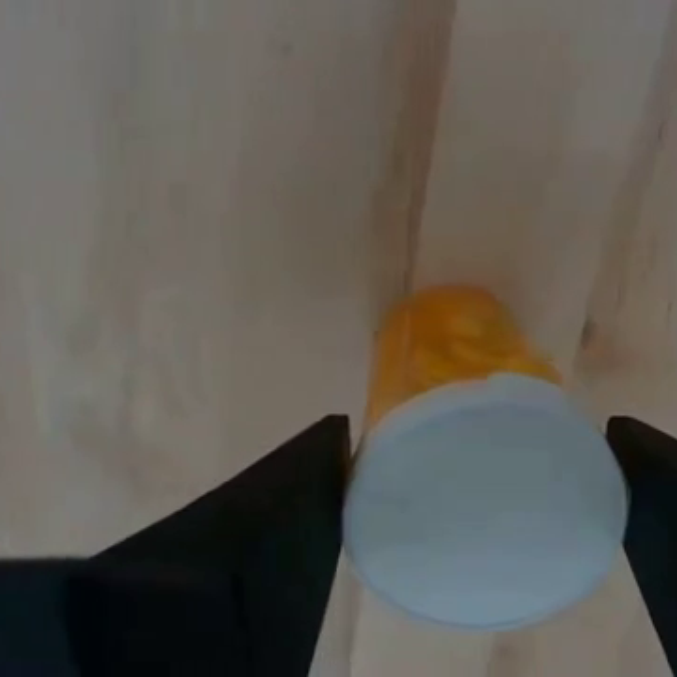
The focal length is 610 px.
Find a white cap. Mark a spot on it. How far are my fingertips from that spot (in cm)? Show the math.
Where the fingertips would meet: at (487, 452), depth ≈ 11.0 cm
White cap: at (488, 491), depth ≈ 9.0 cm
Ahead = object depth - fingertip depth = 9.0 - 11.0 = -2.0 cm
Right of the fingertips ≈ -0.2 cm
Down from the fingertips ≈ 0.2 cm
Total distance = √(ahead² + right² + down²) = √((-2.0)² + (-0.2)² + 0.2²) = 2.0 cm
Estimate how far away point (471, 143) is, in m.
0.142
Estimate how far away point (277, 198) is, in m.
0.144
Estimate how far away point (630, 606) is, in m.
0.209
